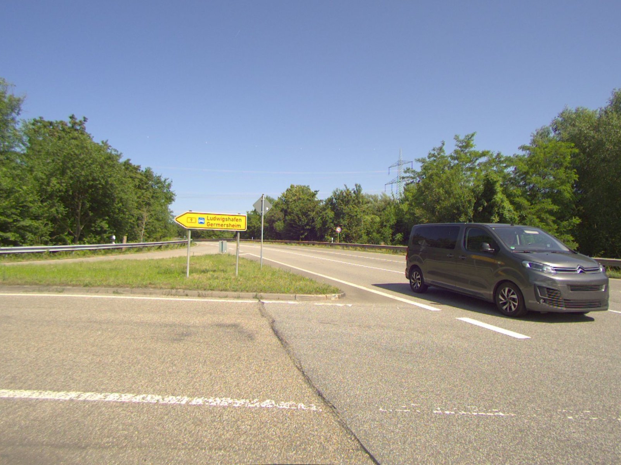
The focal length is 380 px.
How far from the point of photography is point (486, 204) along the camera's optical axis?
2928 centimetres

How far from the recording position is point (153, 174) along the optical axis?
3041 inches

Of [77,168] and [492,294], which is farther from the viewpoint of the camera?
[77,168]

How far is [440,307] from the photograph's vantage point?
817 cm

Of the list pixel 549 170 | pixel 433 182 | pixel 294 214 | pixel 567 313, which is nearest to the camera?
pixel 567 313

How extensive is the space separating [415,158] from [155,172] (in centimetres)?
5529

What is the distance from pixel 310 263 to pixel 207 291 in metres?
10.6

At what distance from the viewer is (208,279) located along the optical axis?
10098mm

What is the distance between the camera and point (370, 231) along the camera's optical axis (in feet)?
172

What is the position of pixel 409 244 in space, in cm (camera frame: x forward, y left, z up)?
(1112, -285, -33)

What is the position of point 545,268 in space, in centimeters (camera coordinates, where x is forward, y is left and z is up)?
(801, -480, -71)

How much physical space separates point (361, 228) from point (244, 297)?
1583 inches

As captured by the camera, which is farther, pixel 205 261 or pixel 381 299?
pixel 205 261

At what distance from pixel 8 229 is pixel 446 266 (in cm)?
3082

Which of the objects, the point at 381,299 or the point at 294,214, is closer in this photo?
the point at 381,299

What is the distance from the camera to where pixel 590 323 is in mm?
7008

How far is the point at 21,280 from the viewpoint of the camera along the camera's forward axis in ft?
30.0

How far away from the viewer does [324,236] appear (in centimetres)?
5690

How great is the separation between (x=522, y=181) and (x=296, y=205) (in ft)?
134

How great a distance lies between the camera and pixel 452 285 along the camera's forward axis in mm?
9293

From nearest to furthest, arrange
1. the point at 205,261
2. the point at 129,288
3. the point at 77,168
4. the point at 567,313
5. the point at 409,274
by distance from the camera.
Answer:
the point at 567,313
the point at 129,288
the point at 409,274
the point at 205,261
the point at 77,168

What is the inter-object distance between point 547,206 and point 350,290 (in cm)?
2542

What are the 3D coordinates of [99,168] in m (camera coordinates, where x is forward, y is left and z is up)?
(30.80, 17.40, 5.09)
